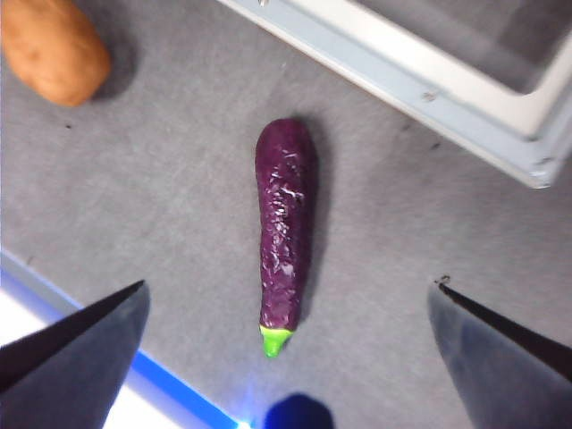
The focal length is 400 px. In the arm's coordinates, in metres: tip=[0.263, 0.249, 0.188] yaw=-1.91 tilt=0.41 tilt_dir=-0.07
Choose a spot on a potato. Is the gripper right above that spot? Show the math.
Potato: at (54, 49)
Where the gripper would land: (319, 257)
Error right in the picture ≈ -0.173 m
Error up in the picture ≈ 0.138 m
Picture right, in the arm's axes = (cos(yaw), sin(yaw)) = (cos(-1.91), sin(-1.91)) = (-0.333, -0.943)
Picture up, in the arm's axes = (-sin(yaw), cos(yaw)) = (0.943, -0.333)
Move = error right × picture right + error up × picture up = -0.173 × (-0.333, -0.943) + 0.138 × (0.943, -0.333) = (0.188, 0.117) m
Target = tip + move = (0.263, 0.249) + (0.188, 0.117) = (0.451, 0.366) m
Length of the move = √(0.188² + 0.117²) = 0.221 m
Lined up (within 0.02 m)? 0.221 ≥ 0.02, so no
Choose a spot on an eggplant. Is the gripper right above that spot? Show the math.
Eggplant: at (287, 160)
Where the gripper would land: (319, 257)
Error right in the picture ≈ -0.021 m
Error up in the picture ≈ 0.068 m
Picture right, in the arm's axes = (cos(yaw), sin(yaw)) = (cos(-1.91), sin(-1.91)) = (-0.333, -0.943)
Picture up, in the arm's axes = (-sin(yaw), cos(yaw)) = (0.943, -0.333)
Move = error right × picture right + error up × picture up = -0.021 × (-0.333, -0.943) + 0.068 × (0.943, -0.333) = (0.071, -0.003) m
Target = tip + move = (0.263, 0.249) + (0.071, -0.003) = (0.334, 0.246) m
Length of the move = √(0.071² + (-0.003)²) = 0.071 m
Lined up (within 0.02 m)? 0.071 ≥ 0.02, so no
